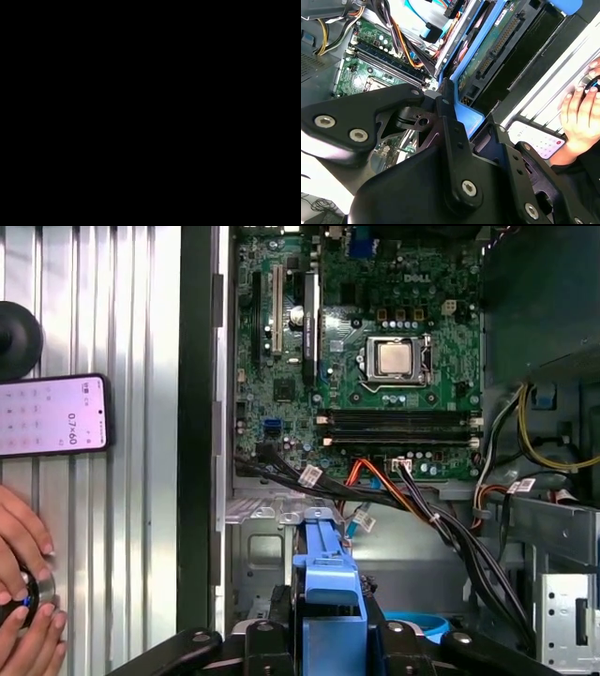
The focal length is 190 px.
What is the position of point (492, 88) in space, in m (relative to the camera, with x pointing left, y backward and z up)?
(-0.030, -0.135, 0.016)

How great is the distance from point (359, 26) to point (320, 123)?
31.6cm

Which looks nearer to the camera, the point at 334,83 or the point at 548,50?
the point at 548,50

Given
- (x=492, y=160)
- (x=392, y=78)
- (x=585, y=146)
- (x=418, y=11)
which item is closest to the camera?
(x=492, y=160)

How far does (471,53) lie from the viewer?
14.3cm

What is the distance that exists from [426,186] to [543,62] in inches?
7.15

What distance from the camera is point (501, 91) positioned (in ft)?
0.45

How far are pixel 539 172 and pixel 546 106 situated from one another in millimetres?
358

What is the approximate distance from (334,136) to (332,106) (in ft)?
0.06

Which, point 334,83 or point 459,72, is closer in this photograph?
point 459,72

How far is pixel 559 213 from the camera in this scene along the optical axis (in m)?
0.09

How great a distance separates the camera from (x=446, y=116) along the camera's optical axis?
10.7 centimetres

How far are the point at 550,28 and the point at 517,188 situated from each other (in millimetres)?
96

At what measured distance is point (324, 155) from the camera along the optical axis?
0.211 ft

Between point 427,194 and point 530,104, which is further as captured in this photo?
point 530,104

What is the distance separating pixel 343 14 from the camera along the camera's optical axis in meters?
0.25

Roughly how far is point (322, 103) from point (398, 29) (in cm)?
23.4

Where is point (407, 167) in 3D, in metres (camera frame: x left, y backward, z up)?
(0.016, -0.070, -0.021)

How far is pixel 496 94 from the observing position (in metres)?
0.14

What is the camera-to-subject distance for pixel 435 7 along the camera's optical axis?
0.32m

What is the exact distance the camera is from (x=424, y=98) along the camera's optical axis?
0.374 feet

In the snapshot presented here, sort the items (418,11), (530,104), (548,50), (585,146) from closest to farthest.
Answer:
(548,50), (418,11), (530,104), (585,146)

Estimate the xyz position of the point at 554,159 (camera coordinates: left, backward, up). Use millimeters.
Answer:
(-315, -556, -148)
